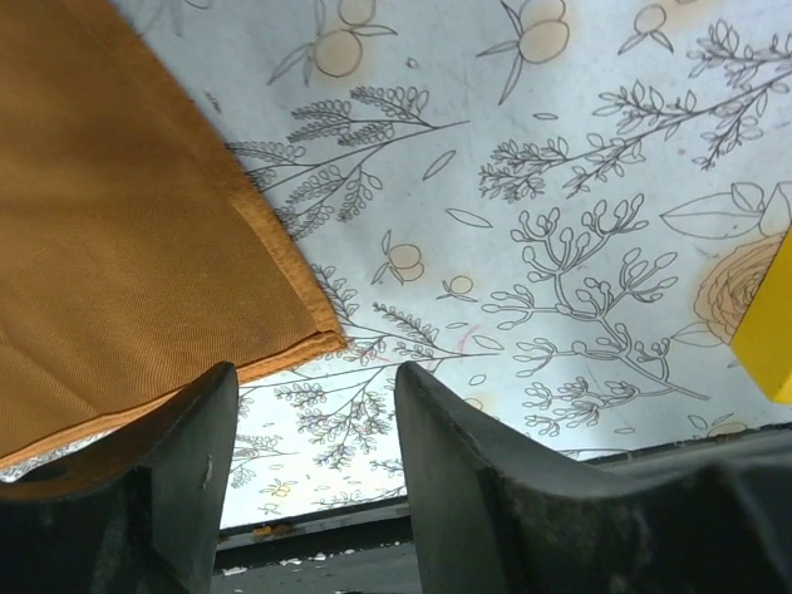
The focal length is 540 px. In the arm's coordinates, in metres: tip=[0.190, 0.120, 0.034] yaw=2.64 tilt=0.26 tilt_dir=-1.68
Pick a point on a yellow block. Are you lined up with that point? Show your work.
Yellow block: at (788, 344)
Spot straight below the gripper: (326, 305)
Gap right in the picture: about 0.129 m
Gap up in the picture: about 0.007 m, after correcting for the viewing angle (in raw pixels, the point is below the landing spot)
Picture right, in the arm's axes = (cos(yaw), sin(yaw)) = (cos(2.64), sin(2.64)) = (-0.877, 0.481)
Picture up, in the arm's axes = (-sin(yaw), cos(yaw)) = (-0.481, -0.877)
Move = gap right * picture right + gap up * picture up = 0.129 * (-0.877, 0.481) + 0.007 * (-0.481, -0.877) = (-0.116, 0.056) m
New position = tip + move = (0.190, 0.120) + (-0.116, 0.056) = (0.074, 0.176) m
Length of the move = sqrt((-0.116)^2 + 0.056^2) = 0.129 m
Lined up (within 0.02 m)? 0.129 >= 0.02, so no
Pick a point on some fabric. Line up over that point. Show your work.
Fabric: at (42, 256)
Spot straight below the gripper: (326, 305)
Gap right in the picture: about -0.092 m
Gap up in the picture: about 0.014 m
Picture right, in the arm's axes = (cos(yaw), sin(yaw)) = (cos(2.64), sin(2.64)) = (-0.877, 0.481)
Picture up, in the arm's axes = (-sin(yaw), cos(yaw)) = (-0.481, -0.877)
Move = gap right * picture right + gap up * picture up = -0.092 * (-0.877, 0.481) + 0.014 * (-0.481, -0.877) = (0.074, -0.057) m
New position = tip + move = (0.190, 0.120) + (0.074, -0.057) = (0.264, 0.063) m
Length of the move = sqrt(0.074^2 + (-0.057)^2) = 0.093 m
Lined up before the move (within 0.02 m)? 0.093 >= 0.02, so no
